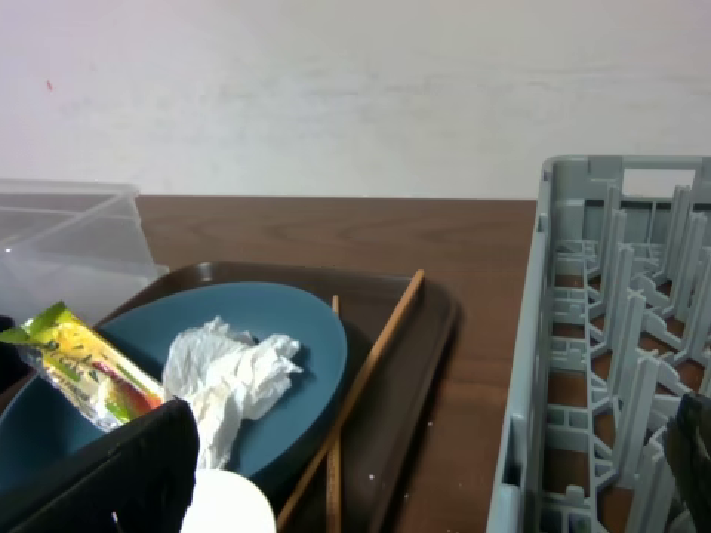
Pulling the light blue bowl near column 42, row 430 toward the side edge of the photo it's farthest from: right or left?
right
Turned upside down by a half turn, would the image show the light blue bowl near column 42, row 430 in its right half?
yes
